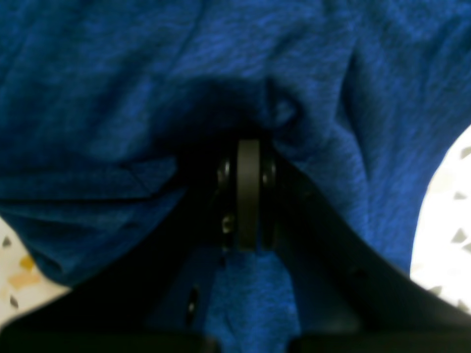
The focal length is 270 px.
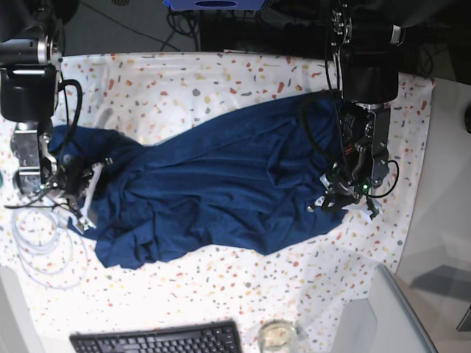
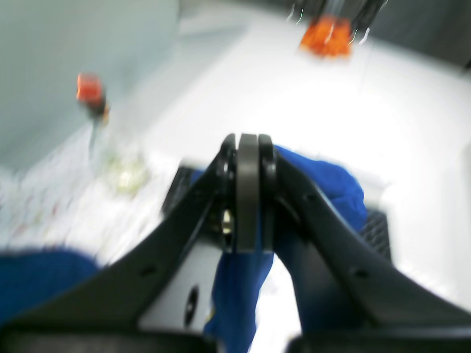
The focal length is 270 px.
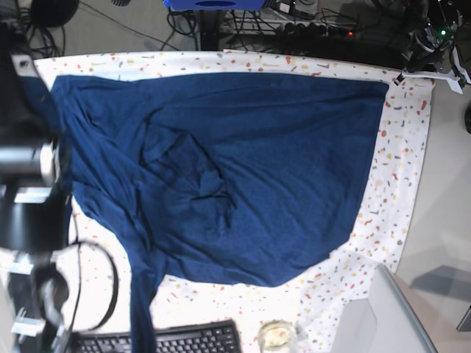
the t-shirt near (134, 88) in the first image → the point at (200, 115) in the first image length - 0.024 m
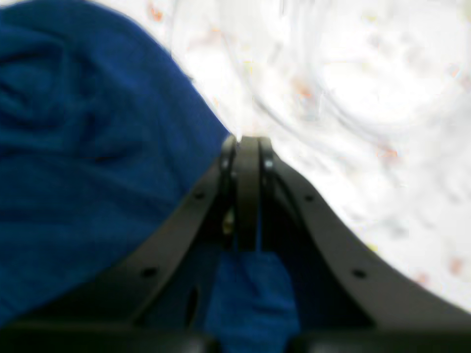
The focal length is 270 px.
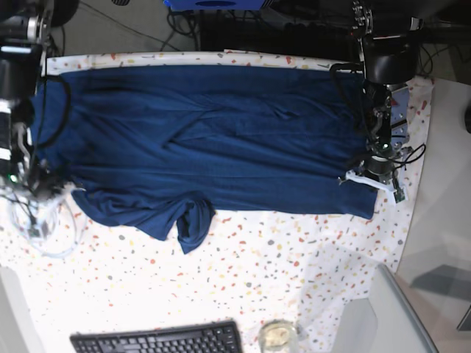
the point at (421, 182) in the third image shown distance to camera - 0.617 m
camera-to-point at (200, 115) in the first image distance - 0.098 m
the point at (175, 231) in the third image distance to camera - 0.070 m
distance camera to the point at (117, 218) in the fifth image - 0.159 m
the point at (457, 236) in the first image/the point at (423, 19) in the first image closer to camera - the point at (423, 19) in the first image
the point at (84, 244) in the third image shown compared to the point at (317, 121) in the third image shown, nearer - the point at (84, 244) in the third image shown
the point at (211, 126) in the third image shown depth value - 0.664 m
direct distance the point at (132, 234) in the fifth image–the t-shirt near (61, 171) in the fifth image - 0.052 m
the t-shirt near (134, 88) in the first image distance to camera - 0.096 m
